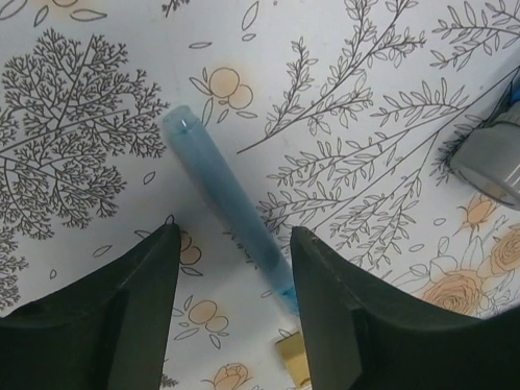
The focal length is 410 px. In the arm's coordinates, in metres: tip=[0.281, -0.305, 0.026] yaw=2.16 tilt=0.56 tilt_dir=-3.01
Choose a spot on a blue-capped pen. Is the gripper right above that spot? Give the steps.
Blue-capped pen: at (191, 142)
Where the gripper would land: (230, 227)
Gap right in the picture ≈ -0.014 m
Gap up in the picture ≈ 0.035 m
Picture right, in the arm's axes = (cos(yaw), sin(yaw)) = (cos(2.16), sin(2.16)) = (-0.556, 0.831)
Picture up, in the arm's axes = (-sin(yaw), cos(yaw)) = (-0.831, -0.556)
Move = gap right * picture right + gap up * picture up = -0.014 * (-0.556, 0.831) + 0.035 * (-0.831, -0.556) = (-0.021, -0.031) m
Goal = tip + move = (0.281, -0.305) + (-0.021, -0.031) = (0.260, -0.336) m
Length of the move = sqrt((-0.021)^2 + (-0.031)^2) = 0.037 m
Lined up (within 0.02 m)? 0.037 >= 0.02, so no
